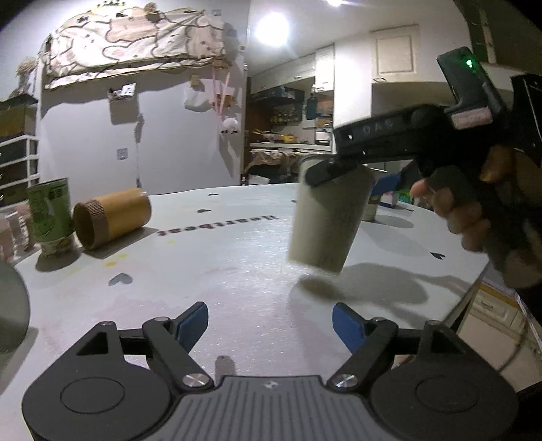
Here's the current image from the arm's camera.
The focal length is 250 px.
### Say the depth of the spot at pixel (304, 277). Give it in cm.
26.4

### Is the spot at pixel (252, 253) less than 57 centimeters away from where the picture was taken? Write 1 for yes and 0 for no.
1

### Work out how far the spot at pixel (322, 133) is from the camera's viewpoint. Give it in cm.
222.3

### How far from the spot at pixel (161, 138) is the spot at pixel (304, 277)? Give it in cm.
116.2

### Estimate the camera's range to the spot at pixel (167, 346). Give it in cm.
7.7

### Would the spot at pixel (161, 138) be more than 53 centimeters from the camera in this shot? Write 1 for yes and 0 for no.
1

